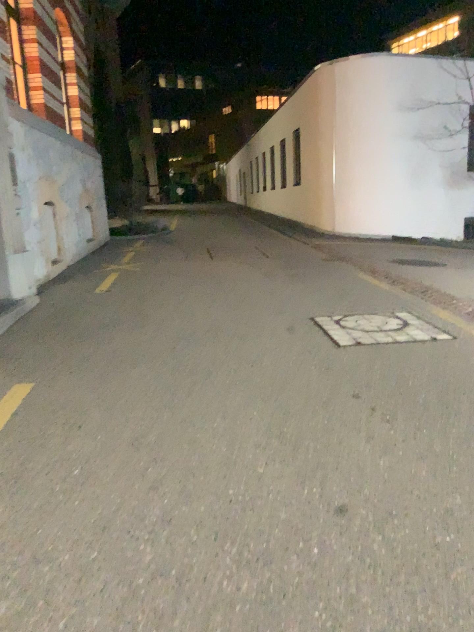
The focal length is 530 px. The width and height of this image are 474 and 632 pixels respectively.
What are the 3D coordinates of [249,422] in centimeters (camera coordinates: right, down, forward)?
(8, 70, 326)

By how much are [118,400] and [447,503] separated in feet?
7.23

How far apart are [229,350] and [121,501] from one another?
232 centimetres

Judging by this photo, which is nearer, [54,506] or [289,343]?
[54,506]

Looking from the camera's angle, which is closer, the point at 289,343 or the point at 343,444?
the point at 343,444

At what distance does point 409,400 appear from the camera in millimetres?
3521

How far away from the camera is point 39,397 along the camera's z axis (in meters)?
3.73

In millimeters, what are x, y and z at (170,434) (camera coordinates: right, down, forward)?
(-388, 743, 3109)

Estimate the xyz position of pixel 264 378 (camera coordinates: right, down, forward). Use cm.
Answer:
(22, 53, 402)

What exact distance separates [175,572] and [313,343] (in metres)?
3.03

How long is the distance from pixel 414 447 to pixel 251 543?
1.20 meters

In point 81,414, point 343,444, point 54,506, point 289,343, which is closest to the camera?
point 54,506

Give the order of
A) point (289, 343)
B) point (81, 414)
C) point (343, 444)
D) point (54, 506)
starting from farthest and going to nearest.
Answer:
point (289, 343) > point (81, 414) > point (343, 444) > point (54, 506)

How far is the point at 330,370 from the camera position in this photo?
414cm

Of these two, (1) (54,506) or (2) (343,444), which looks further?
(2) (343,444)

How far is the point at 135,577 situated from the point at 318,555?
71 centimetres

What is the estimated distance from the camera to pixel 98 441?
3.04 m

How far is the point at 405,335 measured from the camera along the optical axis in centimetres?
471

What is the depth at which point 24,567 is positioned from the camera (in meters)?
2.05

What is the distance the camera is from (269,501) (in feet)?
7.95

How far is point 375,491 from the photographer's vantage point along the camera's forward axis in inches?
98.2

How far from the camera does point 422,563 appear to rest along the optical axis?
2037mm

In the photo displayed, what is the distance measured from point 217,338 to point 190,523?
2.78m
